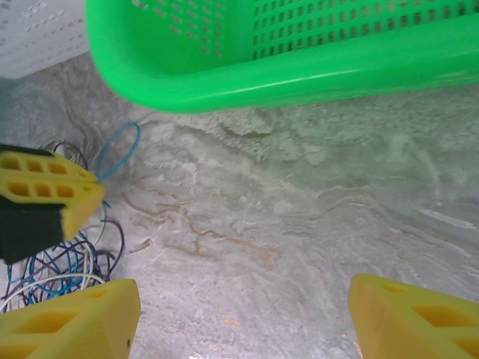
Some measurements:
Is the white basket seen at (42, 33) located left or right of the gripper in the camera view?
left
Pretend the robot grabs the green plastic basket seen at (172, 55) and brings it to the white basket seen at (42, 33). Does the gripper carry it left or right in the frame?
left
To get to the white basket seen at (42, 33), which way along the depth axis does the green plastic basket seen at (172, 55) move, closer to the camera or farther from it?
farther
